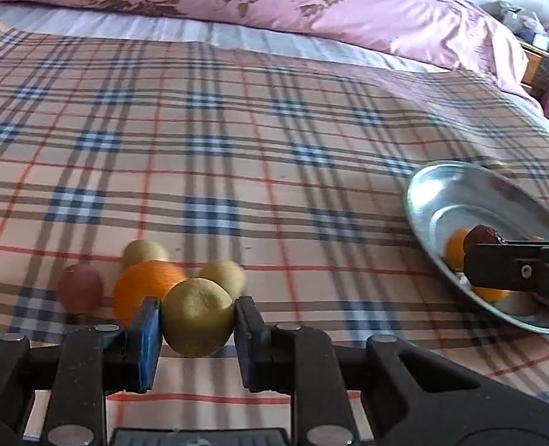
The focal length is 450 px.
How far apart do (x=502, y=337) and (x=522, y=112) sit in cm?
48.7

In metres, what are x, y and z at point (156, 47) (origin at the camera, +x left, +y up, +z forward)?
(0.164, 0.251, 0.582)

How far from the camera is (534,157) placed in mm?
501

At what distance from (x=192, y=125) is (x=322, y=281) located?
8.65 inches

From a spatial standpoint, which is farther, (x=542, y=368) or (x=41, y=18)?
(x=41, y=18)

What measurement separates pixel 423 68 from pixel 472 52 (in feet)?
0.806

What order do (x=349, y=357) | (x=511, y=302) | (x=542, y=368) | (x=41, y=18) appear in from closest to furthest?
(x=349, y=357), (x=542, y=368), (x=511, y=302), (x=41, y=18)

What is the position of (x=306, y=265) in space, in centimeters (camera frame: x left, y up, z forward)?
(-2.3, -2.9, 30.5)

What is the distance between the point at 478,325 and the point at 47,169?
1.166ft

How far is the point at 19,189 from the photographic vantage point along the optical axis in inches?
11.66

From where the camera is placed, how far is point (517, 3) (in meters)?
2.080

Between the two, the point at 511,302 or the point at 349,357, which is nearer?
the point at 349,357

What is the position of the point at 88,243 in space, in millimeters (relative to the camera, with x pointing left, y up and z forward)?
(123, -14, 276)

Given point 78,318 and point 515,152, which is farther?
point 515,152

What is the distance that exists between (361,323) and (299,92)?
33.9cm

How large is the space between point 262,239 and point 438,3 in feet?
3.295

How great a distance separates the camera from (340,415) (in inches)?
2.73

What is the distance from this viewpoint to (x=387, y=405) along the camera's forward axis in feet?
0.266

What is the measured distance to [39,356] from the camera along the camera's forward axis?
8.7 centimetres

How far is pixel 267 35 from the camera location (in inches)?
30.94

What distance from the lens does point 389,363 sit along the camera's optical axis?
88mm

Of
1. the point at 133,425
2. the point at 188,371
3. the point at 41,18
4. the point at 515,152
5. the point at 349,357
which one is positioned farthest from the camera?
the point at 41,18

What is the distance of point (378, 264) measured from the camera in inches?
12.79
